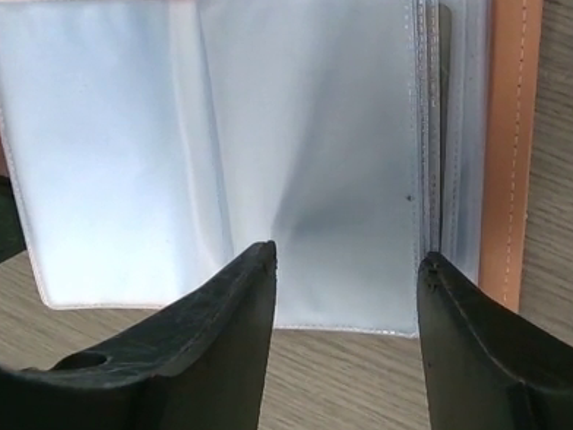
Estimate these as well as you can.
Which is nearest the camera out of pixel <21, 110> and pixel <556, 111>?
pixel <556, 111>
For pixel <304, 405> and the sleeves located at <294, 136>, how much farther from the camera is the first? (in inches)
approx. 1.8in
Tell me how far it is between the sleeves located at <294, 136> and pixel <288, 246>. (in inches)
approx. 1.2in
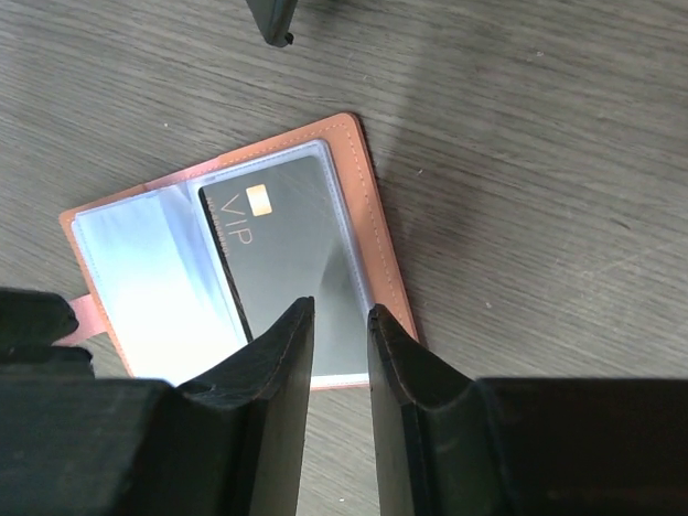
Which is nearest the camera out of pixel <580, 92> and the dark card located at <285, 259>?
pixel <580, 92>
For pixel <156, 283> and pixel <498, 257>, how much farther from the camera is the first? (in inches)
approx. 1.9in
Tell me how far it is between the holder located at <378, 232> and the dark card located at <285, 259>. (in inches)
approx. 1.6in
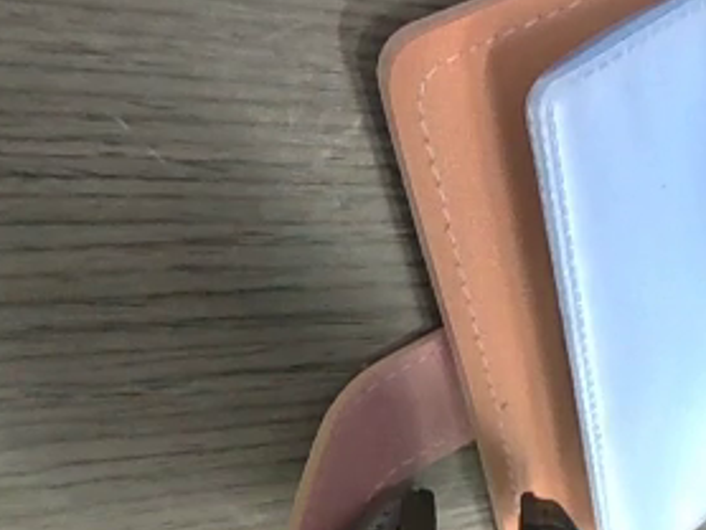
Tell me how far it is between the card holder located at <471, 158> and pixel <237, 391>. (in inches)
approx. 1.6in
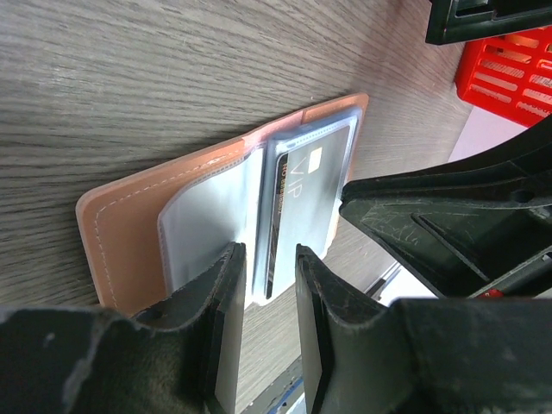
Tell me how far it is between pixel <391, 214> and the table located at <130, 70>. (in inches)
approx. 5.2in
